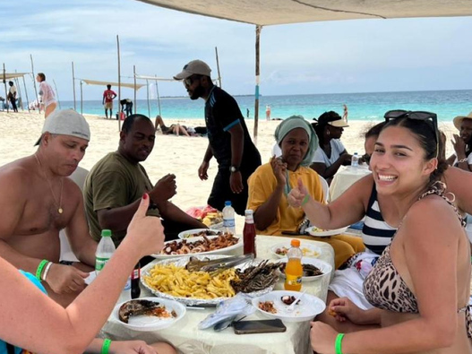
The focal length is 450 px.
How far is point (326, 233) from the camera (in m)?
3.71
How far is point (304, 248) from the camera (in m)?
3.17
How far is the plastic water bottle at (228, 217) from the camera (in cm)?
364.1
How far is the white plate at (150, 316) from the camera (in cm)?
204.7
